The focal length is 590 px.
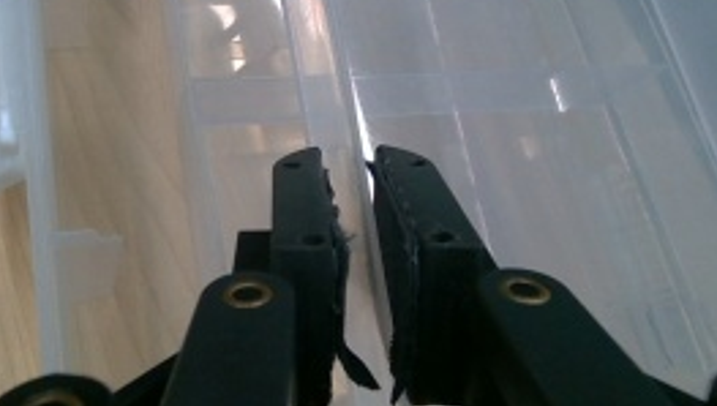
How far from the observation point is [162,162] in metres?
0.269

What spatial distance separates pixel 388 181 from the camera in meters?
0.099

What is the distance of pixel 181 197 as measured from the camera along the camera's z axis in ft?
0.880

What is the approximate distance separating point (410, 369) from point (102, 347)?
19.3 cm

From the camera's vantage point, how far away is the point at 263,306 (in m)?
0.070

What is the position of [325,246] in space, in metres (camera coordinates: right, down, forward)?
(-0.005, 0.006, 0.080)

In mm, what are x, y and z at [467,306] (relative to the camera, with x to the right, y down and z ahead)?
(14, 13, 78)

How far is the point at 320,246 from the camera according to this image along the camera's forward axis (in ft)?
0.263

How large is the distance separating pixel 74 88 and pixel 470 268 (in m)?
0.243

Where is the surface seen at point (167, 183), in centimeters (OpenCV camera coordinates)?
(-8.9, -0.9, 26.7)

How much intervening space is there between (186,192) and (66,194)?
0.172 ft

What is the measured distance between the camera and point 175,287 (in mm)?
255

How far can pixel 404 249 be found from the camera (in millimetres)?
84

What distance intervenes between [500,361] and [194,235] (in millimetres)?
216

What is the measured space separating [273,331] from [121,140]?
227 millimetres

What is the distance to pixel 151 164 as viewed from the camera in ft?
0.875

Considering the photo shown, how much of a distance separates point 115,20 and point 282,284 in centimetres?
25.8

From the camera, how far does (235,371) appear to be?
60 mm
